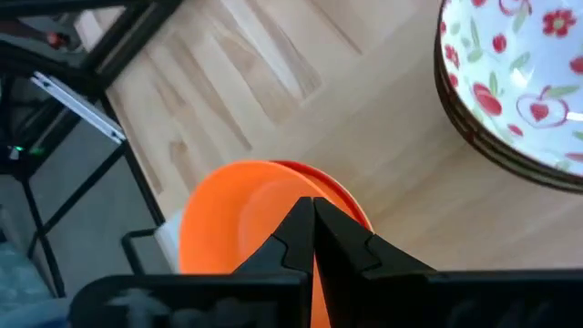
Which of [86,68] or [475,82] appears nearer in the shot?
[475,82]

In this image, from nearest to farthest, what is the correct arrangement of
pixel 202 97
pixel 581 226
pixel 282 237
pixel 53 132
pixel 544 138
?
pixel 282 237 < pixel 544 138 < pixel 581 226 < pixel 202 97 < pixel 53 132

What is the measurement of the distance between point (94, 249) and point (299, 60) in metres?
1.961

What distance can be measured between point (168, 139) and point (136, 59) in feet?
0.566

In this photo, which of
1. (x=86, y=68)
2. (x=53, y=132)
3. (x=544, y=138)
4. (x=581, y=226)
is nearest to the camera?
(x=544, y=138)

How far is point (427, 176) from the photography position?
7.52 inches

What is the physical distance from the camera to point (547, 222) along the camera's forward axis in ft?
0.541

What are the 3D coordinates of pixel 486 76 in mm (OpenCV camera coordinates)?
(96, -42, 143)

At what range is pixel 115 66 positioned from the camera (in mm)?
527

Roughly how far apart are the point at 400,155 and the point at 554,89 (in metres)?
0.084

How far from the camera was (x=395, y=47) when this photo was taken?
206 mm

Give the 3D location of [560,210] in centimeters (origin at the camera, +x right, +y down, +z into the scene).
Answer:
(15.1, 2.6, 16.3)

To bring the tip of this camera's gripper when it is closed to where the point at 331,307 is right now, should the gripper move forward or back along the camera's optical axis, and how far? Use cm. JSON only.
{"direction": "back", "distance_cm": 2.7}

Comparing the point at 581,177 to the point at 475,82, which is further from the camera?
the point at 475,82

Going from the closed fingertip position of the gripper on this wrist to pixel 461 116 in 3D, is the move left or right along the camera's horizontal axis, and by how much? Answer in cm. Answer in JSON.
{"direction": "right", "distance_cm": 6.3}

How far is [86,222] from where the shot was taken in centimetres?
184.9

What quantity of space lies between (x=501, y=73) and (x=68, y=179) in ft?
8.004

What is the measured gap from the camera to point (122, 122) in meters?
0.523

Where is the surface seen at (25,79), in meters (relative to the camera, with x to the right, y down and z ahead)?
(-0.409, -0.130, 0.457)

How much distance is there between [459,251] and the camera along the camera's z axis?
0.592 feet

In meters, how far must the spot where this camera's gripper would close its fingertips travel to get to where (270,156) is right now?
0.134

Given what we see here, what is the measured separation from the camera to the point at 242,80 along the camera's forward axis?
43.0 centimetres

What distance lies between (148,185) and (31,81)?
9.45 inches

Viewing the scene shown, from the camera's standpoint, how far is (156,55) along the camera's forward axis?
0.505 m

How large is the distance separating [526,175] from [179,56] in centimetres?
49.0

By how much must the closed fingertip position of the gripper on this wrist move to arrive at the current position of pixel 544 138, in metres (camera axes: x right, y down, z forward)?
(0.101, -0.030, 0.019)

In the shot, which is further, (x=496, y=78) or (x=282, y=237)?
(x=496, y=78)
